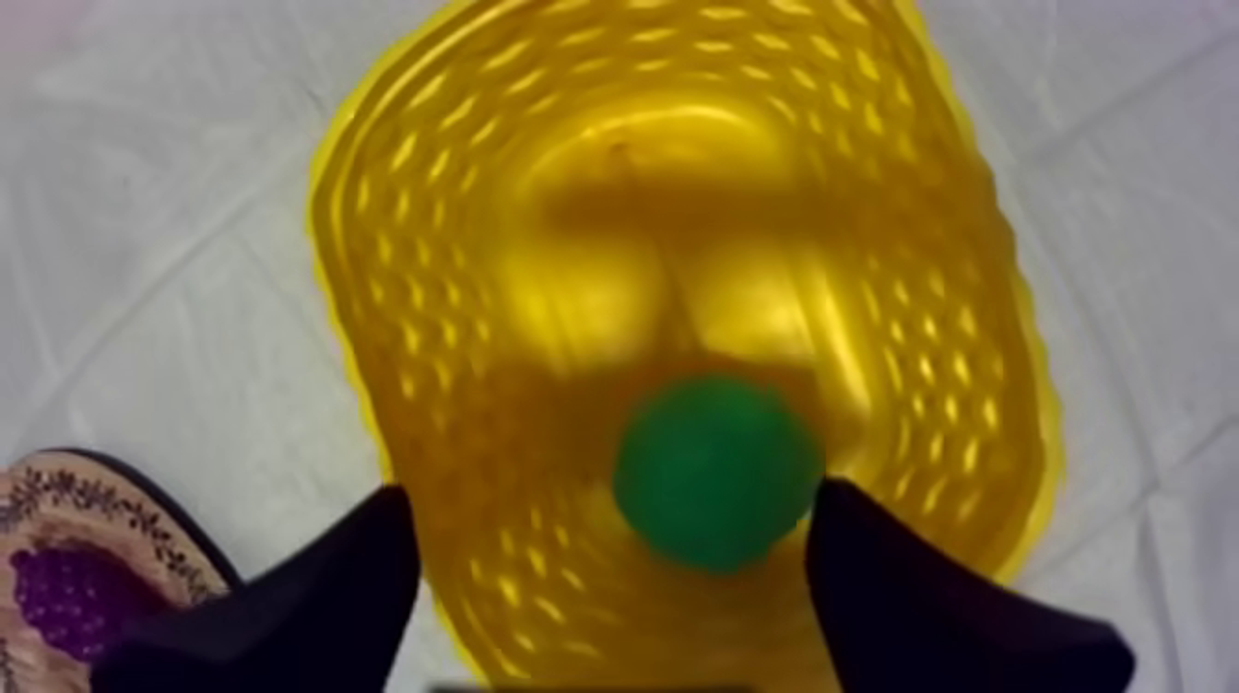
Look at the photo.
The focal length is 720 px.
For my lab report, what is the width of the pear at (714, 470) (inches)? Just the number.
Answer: 2.5
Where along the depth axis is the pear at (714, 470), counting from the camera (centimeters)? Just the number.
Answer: 21.8
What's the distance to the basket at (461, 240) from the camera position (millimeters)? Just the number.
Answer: 261
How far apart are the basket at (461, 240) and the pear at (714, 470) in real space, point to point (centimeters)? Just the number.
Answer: 12.6
